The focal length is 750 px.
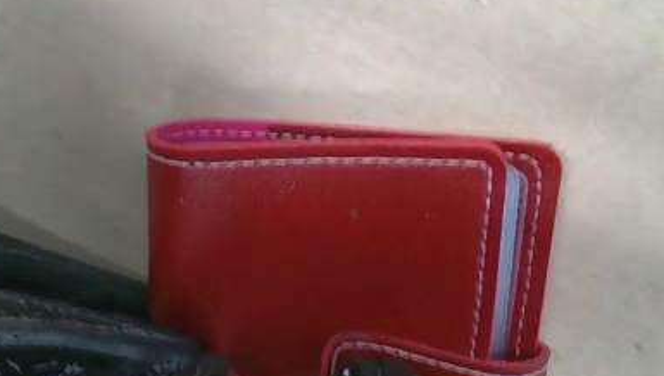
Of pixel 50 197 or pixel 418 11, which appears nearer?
pixel 418 11

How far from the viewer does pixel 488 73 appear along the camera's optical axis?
13.4cm

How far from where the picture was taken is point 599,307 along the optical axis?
143 mm

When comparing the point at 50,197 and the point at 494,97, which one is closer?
the point at 494,97

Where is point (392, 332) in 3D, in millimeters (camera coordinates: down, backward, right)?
(26, -135, 11)

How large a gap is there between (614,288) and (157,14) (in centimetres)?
10.0

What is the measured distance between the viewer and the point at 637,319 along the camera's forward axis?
0.143 metres

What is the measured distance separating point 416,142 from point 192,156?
0.038m

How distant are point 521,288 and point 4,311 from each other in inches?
3.44

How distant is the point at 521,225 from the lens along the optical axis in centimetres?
13.1

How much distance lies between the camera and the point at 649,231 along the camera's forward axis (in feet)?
0.451

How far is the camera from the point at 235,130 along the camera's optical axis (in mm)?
137

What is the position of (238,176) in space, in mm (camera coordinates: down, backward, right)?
(-2, -127, -16)

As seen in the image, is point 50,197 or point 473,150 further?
point 50,197

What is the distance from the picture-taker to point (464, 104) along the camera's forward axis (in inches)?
5.35

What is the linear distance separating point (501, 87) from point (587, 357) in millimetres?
56

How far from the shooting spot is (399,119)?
0.138 meters

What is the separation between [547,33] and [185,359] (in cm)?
8.6

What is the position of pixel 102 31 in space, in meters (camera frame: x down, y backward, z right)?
(-0.030, -0.142, -0.044)

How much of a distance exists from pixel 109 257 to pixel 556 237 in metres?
0.091

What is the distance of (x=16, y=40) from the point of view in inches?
5.74
